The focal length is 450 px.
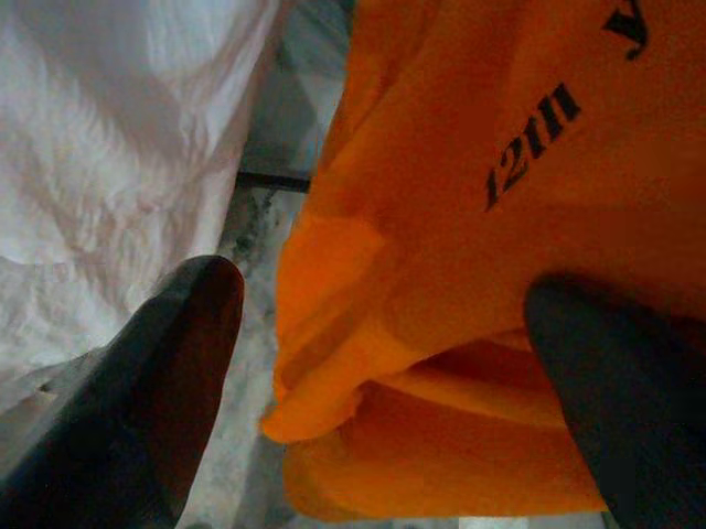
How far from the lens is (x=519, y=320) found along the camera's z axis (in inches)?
3.98

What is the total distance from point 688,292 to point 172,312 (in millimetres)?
89

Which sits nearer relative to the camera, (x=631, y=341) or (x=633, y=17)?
(x=631, y=341)

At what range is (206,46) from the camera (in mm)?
205

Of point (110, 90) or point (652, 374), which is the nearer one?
point (652, 374)

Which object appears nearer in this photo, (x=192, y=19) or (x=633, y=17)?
(x=633, y=17)

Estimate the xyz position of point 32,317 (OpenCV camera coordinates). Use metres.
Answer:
(-0.176, 0.029, 0.244)

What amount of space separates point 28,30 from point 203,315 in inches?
4.88

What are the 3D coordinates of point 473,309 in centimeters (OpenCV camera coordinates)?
(2.8, 1.0, 10.5)

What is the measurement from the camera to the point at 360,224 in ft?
0.666

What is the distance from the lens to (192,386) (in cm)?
7.1

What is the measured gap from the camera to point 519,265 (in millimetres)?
102

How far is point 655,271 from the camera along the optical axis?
3.24 inches

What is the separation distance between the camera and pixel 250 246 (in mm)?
748

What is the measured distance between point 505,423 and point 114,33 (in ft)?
0.605

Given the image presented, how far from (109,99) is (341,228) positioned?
10.8cm

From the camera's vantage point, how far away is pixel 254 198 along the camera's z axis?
2.582 feet

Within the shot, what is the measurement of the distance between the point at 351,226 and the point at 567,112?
0.117 meters

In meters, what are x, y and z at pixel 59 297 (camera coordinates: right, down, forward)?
(-0.159, 0.017, 0.240)

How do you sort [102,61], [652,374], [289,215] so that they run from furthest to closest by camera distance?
[289,215], [102,61], [652,374]

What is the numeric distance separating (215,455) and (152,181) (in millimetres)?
512

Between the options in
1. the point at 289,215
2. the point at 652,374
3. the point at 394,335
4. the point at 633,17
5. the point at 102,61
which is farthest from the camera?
the point at 289,215

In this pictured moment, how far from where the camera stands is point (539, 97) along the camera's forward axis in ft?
0.378
